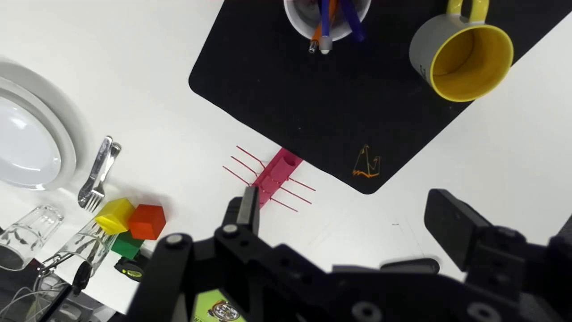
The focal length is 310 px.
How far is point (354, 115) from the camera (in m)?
0.475
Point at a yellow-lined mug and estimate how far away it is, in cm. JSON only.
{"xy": [461, 52], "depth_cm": 40.3}
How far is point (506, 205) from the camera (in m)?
0.540
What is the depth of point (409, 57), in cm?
42.2
